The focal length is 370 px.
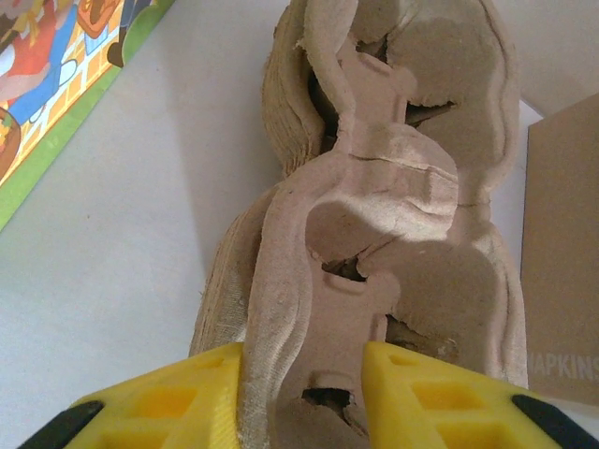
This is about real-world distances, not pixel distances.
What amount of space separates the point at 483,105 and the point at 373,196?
0.273ft

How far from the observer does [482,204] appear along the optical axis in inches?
5.40

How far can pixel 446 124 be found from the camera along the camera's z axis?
0.172 meters

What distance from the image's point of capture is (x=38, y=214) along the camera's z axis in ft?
0.488

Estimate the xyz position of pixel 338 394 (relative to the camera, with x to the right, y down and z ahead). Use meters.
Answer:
(0.014, 0.064, 0.137)

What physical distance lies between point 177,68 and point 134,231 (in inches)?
3.43

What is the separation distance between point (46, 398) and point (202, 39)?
0.592 ft

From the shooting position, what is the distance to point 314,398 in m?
0.134

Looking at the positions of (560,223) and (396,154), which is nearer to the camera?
(396,154)

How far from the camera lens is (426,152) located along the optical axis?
0.410 feet

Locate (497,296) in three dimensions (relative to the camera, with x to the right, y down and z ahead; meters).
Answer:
(0.070, 0.026, 0.129)

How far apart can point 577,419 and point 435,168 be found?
0.232m

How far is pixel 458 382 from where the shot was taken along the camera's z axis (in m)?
0.070

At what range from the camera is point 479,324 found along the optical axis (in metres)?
0.129

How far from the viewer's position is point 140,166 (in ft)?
0.555

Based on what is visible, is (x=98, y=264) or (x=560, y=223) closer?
(x=98, y=264)
